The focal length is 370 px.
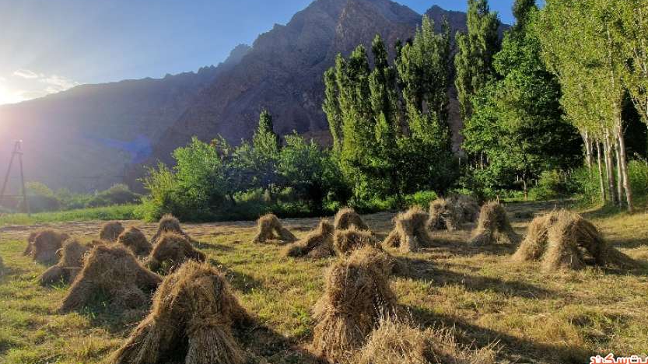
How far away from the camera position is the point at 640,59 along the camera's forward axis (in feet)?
42.1

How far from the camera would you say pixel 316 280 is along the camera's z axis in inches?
335

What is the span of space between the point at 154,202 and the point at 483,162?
31.3 metres

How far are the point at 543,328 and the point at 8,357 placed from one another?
7612 mm

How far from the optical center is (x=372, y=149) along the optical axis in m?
24.8

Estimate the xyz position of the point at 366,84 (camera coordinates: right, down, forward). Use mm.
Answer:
(4868, -11004, 41894)

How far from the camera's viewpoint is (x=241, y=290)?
8222 mm

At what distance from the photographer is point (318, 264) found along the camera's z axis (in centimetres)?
1021

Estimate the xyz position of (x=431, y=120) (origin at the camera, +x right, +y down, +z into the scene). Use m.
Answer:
(9.21, -5.22, 31.55)

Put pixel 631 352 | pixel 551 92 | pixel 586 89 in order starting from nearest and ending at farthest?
pixel 631 352
pixel 586 89
pixel 551 92

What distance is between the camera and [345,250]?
33.3 feet

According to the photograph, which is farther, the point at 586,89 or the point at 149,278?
the point at 586,89

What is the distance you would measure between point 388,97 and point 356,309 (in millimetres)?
37290

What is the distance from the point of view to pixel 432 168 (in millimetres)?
23570

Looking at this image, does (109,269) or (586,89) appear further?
(586,89)

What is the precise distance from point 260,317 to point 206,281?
1507 mm

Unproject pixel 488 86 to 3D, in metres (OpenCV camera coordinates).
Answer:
(12.37, -7.13, 27.52)

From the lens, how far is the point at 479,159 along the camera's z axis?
130 ft

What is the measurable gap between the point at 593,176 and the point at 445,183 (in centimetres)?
851

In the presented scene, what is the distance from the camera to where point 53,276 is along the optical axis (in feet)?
32.4

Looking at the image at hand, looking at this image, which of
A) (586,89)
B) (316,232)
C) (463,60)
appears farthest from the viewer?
(463,60)

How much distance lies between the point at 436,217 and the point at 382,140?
395 inches

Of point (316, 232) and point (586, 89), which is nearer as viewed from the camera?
point (316, 232)
